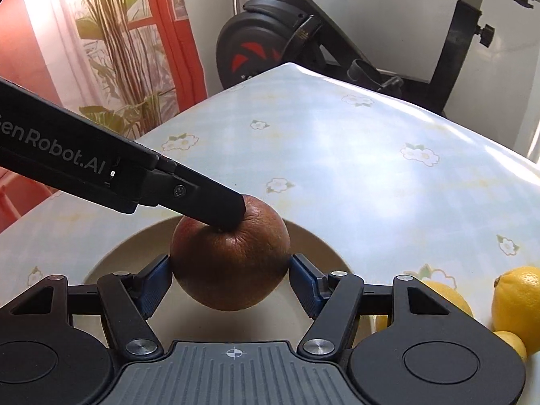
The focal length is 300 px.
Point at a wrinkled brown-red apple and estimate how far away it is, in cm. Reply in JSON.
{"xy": [233, 269], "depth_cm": 11.3}
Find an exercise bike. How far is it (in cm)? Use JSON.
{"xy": [285, 27], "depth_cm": 79.4}
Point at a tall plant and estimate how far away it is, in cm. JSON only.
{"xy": [115, 27], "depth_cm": 58.0}
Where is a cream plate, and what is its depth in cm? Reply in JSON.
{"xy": [115, 257], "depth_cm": 21.4}
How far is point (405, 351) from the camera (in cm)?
5.0
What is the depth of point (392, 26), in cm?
80.6
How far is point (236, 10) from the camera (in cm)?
111.7
